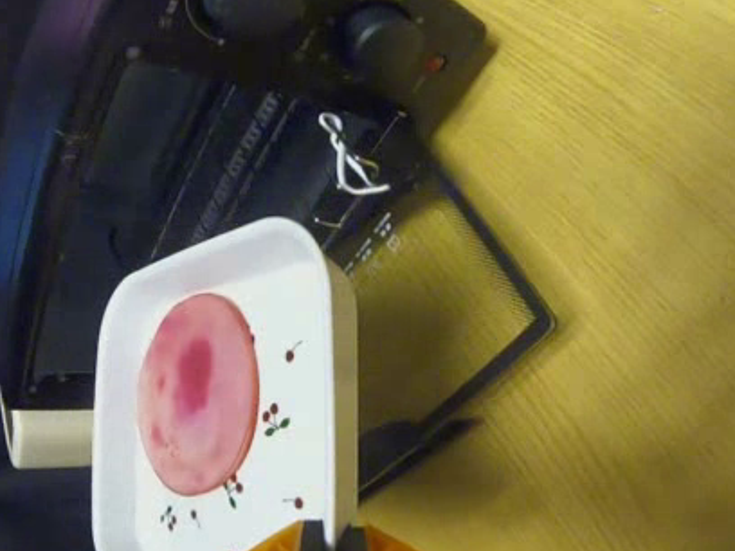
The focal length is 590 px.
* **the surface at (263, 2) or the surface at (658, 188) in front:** The surface at (263, 2).
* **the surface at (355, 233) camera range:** 323 mm.
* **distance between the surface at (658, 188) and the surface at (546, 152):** 62 mm.
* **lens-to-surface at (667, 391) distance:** 216 mm.
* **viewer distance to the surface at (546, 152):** 269 mm.
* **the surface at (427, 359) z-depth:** 316 mm.
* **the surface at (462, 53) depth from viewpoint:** 264 mm.
